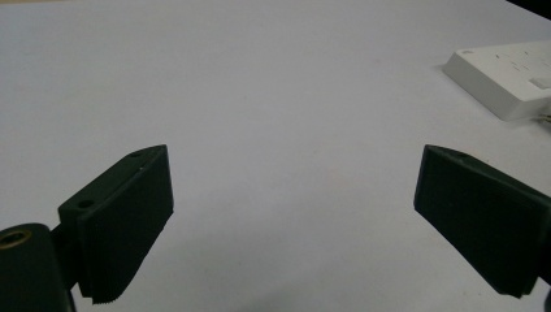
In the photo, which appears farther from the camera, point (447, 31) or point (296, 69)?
point (447, 31)

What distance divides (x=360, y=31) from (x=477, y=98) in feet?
0.502

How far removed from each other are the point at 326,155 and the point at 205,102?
10.7cm

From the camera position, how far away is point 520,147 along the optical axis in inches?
9.62

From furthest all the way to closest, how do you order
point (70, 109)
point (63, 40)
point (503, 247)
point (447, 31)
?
point (447, 31)
point (63, 40)
point (70, 109)
point (503, 247)

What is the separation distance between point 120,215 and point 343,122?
19.8 cm

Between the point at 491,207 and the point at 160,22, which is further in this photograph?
the point at 160,22

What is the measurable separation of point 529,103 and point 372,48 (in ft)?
0.521

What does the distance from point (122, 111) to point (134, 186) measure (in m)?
0.168

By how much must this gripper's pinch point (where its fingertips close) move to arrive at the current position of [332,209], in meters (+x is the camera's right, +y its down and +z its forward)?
(0.026, 0.033, 0.070)

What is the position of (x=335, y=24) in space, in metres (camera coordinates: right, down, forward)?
(0.076, -0.167, 0.356)

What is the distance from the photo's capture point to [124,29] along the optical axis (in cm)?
28.8

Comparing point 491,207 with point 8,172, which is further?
point 8,172

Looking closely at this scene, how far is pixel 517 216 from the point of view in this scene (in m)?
0.065

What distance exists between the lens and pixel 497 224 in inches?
2.76

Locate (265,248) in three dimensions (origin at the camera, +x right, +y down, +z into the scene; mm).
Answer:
(-6, 53, 160)

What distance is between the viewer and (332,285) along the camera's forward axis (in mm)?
152

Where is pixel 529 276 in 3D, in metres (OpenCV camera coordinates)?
(0.058, 0.027, 0.064)

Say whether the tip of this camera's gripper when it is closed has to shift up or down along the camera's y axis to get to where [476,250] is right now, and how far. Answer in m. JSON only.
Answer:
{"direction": "down", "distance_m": 0.024}

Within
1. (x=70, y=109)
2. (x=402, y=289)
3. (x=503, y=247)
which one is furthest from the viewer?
(x=70, y=109)

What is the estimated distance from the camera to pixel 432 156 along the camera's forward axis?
0.298 ft

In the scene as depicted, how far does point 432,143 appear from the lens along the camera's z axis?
0.234 meters

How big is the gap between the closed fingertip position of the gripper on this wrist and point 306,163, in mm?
94

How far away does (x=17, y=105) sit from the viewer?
20.5 centimetres

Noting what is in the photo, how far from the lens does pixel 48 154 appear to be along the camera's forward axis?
7.19 inches

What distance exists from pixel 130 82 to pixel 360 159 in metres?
0.198

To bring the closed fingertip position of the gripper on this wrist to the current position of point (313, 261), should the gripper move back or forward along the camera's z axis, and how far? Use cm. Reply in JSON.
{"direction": "forward", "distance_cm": 4.7}
